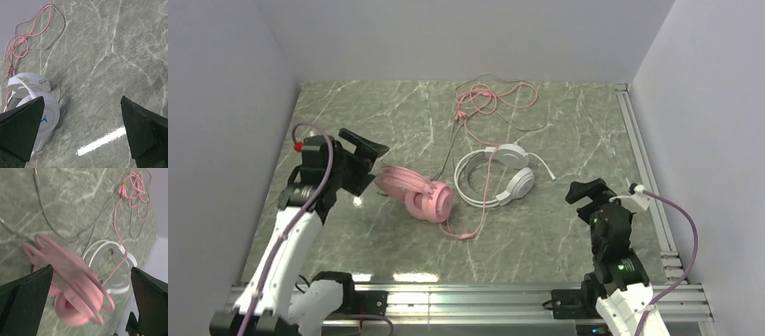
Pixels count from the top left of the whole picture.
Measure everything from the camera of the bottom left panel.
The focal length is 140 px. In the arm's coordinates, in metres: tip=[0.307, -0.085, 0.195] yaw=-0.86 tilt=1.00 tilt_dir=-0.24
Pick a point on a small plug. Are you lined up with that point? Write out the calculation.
Small plug: at (1, 220)
Spot straight below the gripper: (17, 239)
Gap right in the image ≈ -0.019 m
Gap up in the image ≈ 0.038 m
Image right, in the arm's axes = (cos(yaw), sin(yaw)) = (cos(-0.86), sin(-0.86)) = (0.652, -0.758)
Image up, in the arm's axes = (-sin(yaw), cos(yaw)) = (0.758, 0.652)
Move = gap right × image right + gap up × image up = -0.019 × (0.652, -0.758) + 0.038 × (0.758, 0.652) = (0.016, 0.039) m
Target = tip + move = (0.307, -0.085) + (0.016, 0.039) = (0.323, -0.046) m
Length of the move = √(0.016² + 0.039²) = 0.042 m
Lined up (within 0.02 m)? 0.042 ≥ 0.02, so no
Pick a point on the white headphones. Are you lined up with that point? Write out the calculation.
White headphones: at (117, 280)
Spot straight below the gripper: (17, 239)
Gap right in the image ≈ 0.295 m
Gap up in the image ≈ -0.212 m
Image right, in the arm's axes = (cos(yaw), sin(yaw)) = (cos(-0.86), sin(-0.86)) = (0.652, -0.758)
Image up, in the arm's axes = (-sin(yaw), cos(yaw)) = (0.758, 0.652)
Move = gap right × image right + gap up × image up = 0.295 × (0.652, -0.758) + (-0.212) × (0.758, 0.652) = (0.032, -0.362) m
Target = tip + move = (0.307, -0.085) + (0.032, -0.362) = (0.339, -0.447) m
Length of the move = √(0.032² + (-0.362)²) = 0.363 m
Lined up (within 0.02 m)? 0.363 ≥ 0.02, so no
